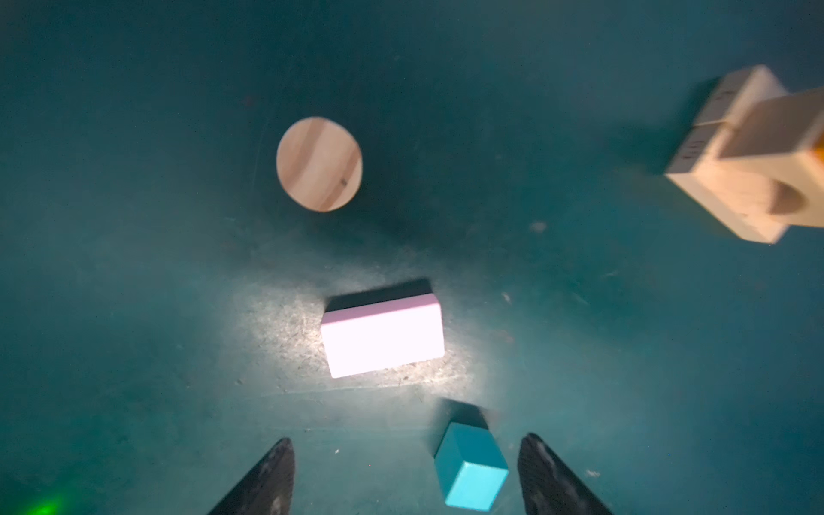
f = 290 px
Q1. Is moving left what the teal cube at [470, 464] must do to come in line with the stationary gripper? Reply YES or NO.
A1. YES

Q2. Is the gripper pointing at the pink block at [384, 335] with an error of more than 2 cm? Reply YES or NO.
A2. NO

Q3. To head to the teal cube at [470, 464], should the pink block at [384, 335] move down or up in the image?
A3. down

